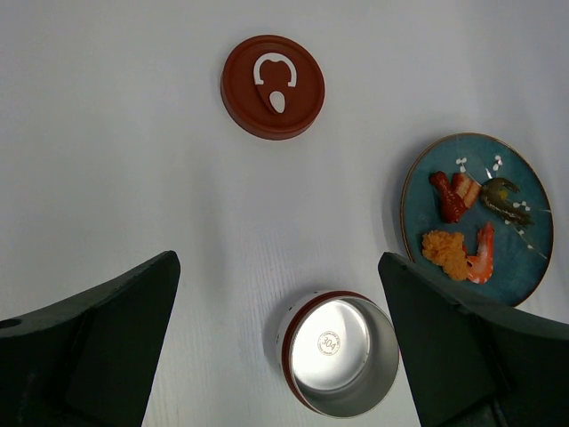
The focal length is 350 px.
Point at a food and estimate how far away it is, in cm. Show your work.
Position in the image: (443, 249)
Opposite edges: (423, 255), (465, 255)
Apparent size = 465 - 423 = 42 px
Physical size ≈ 4.6 cm
Distance = focal length · physical size / apparent size = 350 · 4.6 / 42 = 38.3 cm
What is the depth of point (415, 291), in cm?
11.3
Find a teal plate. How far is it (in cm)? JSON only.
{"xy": [522, 251], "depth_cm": 42.8}
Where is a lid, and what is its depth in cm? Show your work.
Position in the image: (271, 77)
Opposite edges: (221, 87), (324, 87)
Apparent size = 324 - 221 = 103 px
Physical size ≈ 11.4 cm
Distance = focal length · physical size / apparent size = 350 · 11.4 / 103 = 38.7 cm
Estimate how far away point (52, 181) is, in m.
0.322
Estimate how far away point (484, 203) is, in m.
0.426
